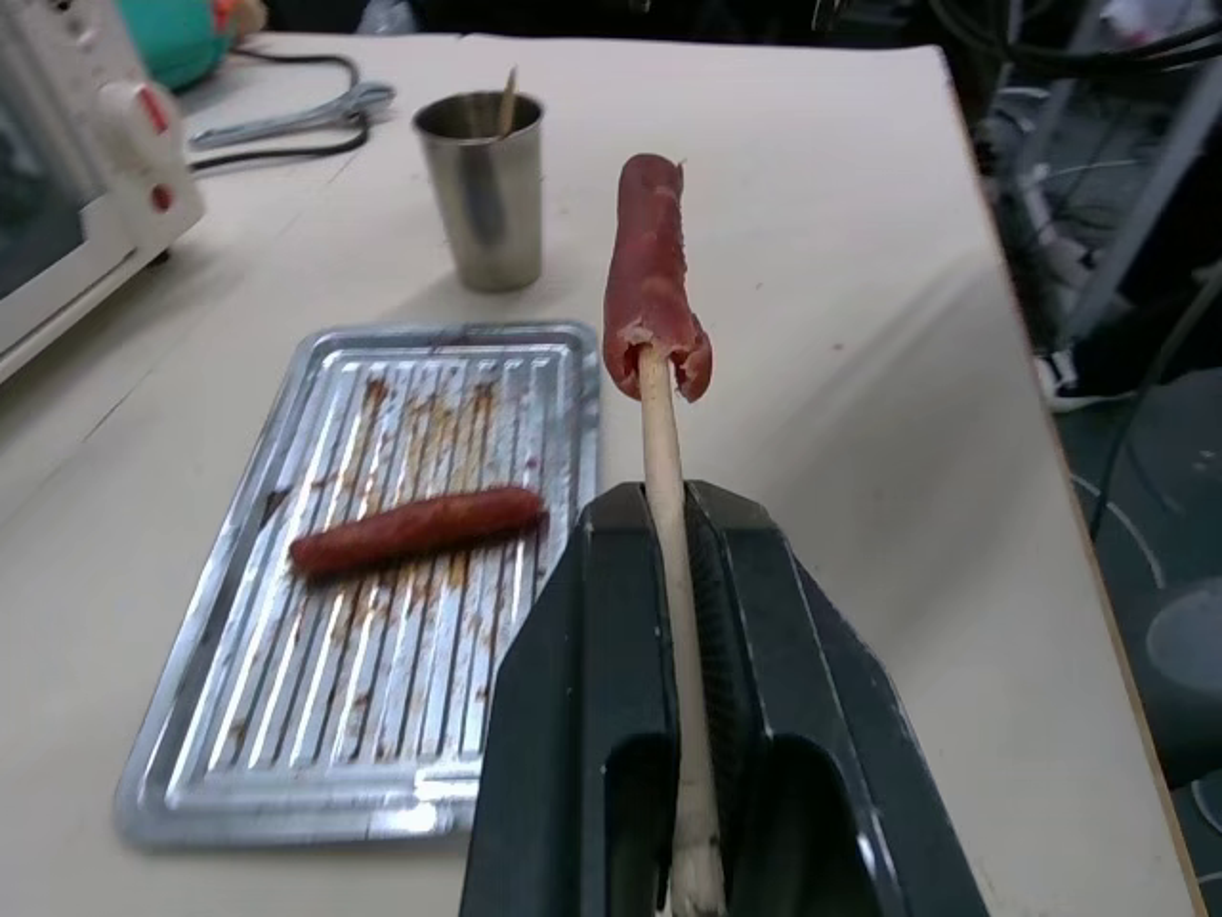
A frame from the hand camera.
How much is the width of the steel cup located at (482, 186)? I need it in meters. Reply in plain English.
The width of the steel cup located at (482, 186) is 0.052 m.

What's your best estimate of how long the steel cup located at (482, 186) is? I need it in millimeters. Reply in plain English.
Taking its longest dimension, the steel cup located at (482, 186) measures about 97 mm.

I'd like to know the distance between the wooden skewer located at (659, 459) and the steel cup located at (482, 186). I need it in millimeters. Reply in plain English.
The actual distance between the wooden skewer located at (659, 459) and the steel cup located at (482, 186) is close to 280 mm.

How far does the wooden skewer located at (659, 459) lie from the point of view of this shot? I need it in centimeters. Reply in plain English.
Looking through the camera, the wooden skewer located at (659, 459) is about 10.2 cm away.

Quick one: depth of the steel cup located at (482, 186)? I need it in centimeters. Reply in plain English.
From the lens, the steel cup located at (482, 186) is about 34.3 cm away.

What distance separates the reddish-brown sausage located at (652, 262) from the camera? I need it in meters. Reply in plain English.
The reddish-brown sausage located at (652, 262) is at a depth of 0.140 m.

